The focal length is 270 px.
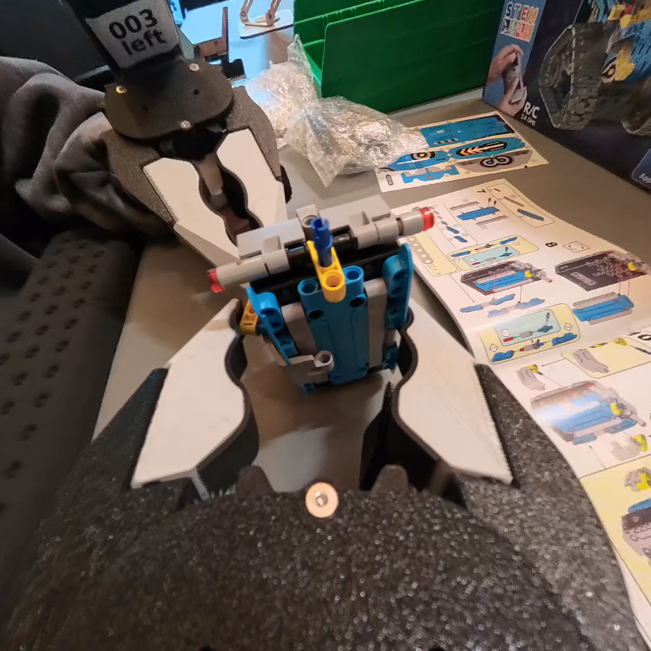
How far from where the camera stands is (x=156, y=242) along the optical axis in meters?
0.302

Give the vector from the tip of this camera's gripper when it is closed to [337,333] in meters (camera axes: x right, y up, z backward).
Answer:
(0.006, -0.018, 0.041)

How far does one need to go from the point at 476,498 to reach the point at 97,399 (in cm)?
24.3

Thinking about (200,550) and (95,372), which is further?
(95,372)

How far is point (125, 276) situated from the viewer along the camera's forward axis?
0.865 ft

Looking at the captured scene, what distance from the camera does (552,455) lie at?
0.063 m

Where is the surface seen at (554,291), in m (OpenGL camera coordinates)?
(0.149, 0.022, -0.178)

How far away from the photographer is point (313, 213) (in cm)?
10.2

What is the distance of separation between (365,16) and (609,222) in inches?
12.71

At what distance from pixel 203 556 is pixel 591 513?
72 mm

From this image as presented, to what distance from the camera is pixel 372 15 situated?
0.297m

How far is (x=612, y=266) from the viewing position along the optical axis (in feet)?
0.591

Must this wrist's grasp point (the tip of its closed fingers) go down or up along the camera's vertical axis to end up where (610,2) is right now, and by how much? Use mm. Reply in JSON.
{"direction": "up", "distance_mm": 238}

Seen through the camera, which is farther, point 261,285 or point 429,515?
point 261,285

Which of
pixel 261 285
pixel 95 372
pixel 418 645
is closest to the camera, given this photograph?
pixel 418 645

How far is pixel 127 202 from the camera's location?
26.2cm

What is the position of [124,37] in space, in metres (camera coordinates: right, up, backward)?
(-0.106, 0.151, -0.144)

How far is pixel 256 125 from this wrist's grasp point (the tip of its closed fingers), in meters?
0.113

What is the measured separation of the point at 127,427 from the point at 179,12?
138.06 inches

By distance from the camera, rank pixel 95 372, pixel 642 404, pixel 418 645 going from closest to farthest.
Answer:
pixel 418 645 < pixel 642 404 < pixel 95 372

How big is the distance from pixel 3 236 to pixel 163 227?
159 millimetres

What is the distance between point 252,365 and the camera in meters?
0.200

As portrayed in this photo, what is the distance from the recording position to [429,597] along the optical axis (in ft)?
0.133

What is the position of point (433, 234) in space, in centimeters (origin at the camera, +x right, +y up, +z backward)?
(9.6, 8.0, -24.2)

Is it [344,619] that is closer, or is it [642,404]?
[344,619]

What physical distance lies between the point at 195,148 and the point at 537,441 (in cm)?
21.5

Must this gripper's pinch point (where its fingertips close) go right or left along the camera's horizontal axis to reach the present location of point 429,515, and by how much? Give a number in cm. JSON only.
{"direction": "right", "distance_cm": 1.9}
